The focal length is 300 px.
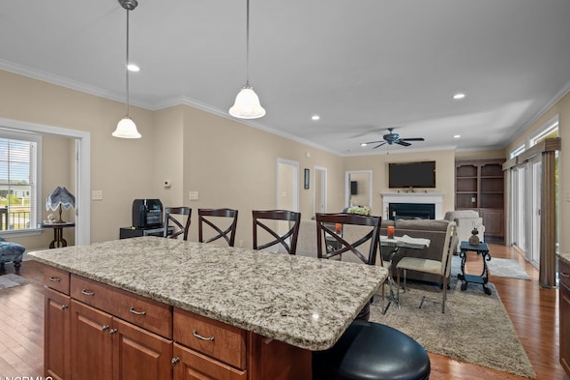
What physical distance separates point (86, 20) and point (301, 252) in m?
3.16

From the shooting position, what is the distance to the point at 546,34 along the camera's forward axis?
256cm

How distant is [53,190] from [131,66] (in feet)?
14.9

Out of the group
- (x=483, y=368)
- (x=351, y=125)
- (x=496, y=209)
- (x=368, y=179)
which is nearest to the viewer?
(x=483, y=368)

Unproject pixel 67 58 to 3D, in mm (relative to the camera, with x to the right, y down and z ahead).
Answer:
(-2178, -1314, 2934)

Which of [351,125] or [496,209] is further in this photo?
[496,209]

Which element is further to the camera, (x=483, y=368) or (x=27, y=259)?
(x=27, y=259)

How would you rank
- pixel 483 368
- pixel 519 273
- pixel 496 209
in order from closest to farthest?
pixel 483 368 → pixel 519 273 → pixel 496 209

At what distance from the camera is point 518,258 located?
569cm

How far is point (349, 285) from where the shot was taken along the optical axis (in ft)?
4.05

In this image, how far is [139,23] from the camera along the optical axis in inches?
93.0

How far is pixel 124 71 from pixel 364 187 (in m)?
8.39

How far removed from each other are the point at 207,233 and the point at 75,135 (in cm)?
213

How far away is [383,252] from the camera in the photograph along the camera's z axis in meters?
4.13

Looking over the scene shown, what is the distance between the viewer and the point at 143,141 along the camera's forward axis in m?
4.38

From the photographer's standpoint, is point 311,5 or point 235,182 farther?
point 235,182

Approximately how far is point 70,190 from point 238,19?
592cm

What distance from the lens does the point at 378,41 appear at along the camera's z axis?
8.78 ft

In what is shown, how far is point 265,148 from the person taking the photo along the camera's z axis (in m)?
5.92

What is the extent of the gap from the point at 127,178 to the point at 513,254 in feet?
23.5

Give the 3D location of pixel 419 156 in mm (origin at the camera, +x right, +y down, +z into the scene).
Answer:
(3788, -951, 8576)

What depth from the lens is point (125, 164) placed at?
414cm

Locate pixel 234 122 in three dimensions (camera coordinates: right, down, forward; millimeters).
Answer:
(-874, -1166, 5143)
